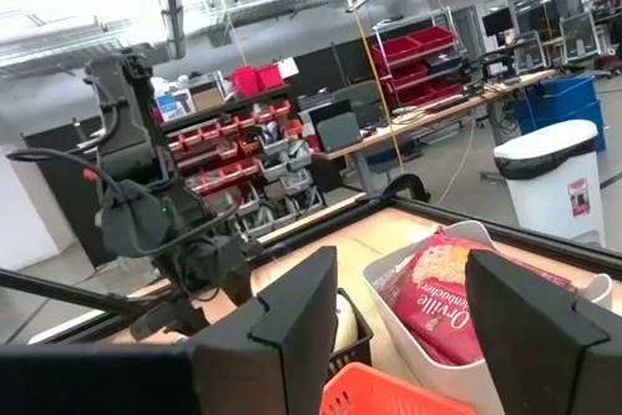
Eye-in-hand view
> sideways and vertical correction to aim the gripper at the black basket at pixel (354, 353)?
Left by 0.017 m / down by 0.183 m
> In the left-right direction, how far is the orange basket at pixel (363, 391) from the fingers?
Left by 0.010 m
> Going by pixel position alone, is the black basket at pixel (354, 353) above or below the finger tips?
Below
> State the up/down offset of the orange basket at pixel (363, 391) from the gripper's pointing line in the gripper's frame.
Down by 0.181 m
